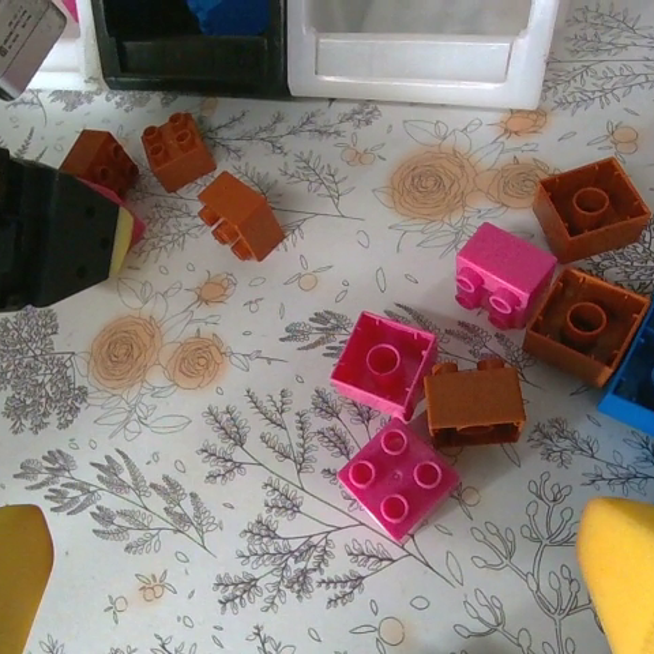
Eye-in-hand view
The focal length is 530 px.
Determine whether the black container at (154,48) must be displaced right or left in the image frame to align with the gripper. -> right
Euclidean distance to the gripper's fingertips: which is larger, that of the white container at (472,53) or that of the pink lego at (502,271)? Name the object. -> white container
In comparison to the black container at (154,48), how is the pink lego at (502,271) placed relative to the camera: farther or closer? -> closer
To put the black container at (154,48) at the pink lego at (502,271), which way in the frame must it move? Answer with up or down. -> down
